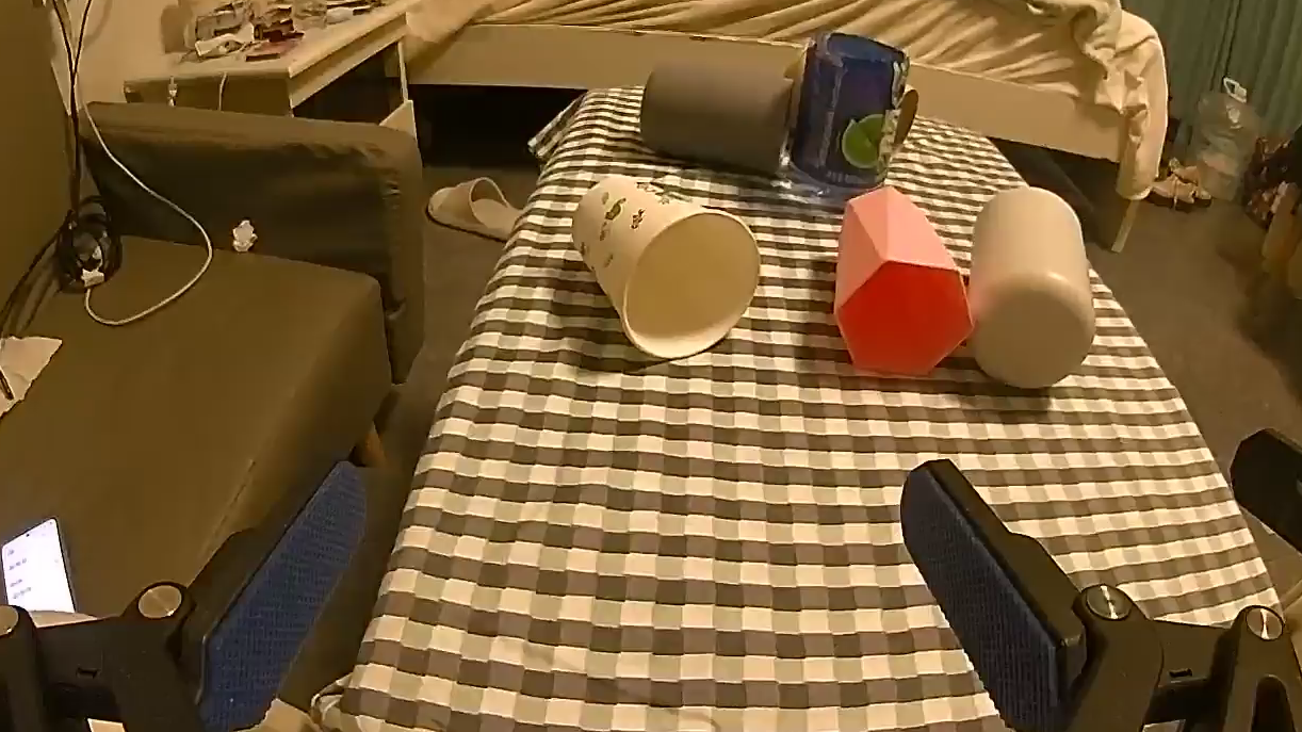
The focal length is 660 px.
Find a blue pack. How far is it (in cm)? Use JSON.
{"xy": [848, 115], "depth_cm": 38.8}
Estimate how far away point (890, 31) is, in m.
1.233
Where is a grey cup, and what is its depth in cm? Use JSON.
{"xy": [717, 115], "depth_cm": 43.7}
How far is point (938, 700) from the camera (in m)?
0.166
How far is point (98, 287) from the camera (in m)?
0.633
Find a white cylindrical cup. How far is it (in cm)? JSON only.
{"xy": [1029, 286], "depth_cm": 26.1}
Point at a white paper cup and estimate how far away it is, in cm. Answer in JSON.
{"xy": [664, 264], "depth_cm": 28.3}
